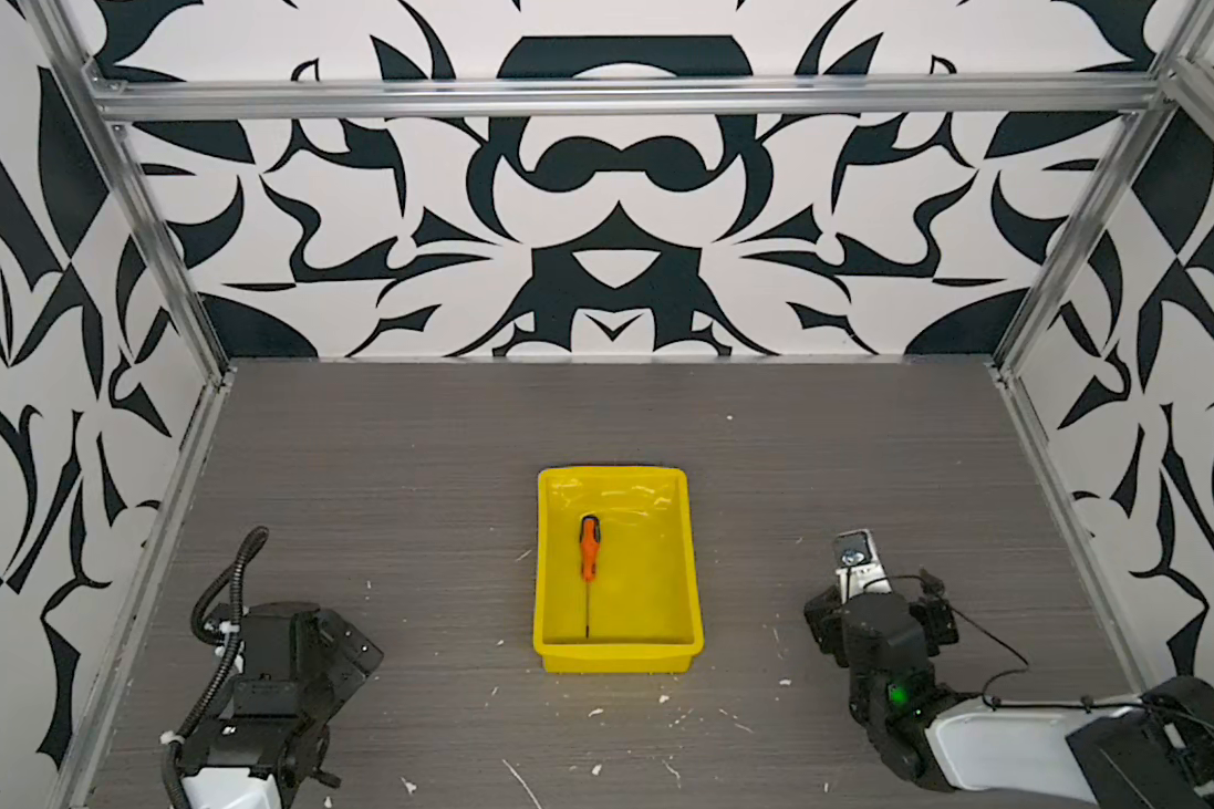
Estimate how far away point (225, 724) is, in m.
0.615
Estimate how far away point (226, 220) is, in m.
1.102
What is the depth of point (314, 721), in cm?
65.7
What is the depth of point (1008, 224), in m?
1.107
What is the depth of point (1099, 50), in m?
0.929
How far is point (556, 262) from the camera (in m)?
1.147
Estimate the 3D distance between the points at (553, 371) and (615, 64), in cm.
45.1
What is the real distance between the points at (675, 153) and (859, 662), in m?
0.644
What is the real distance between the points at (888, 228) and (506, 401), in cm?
59.0
